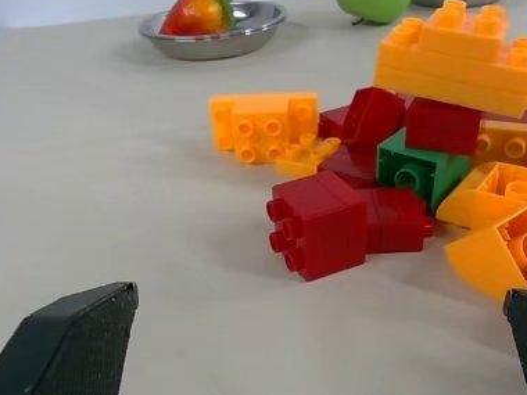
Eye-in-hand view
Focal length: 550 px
Would a 8.3 cm slot accommodate the block at (x=319, y=215) widthwise?
A. Yes B. No
Answer: A.
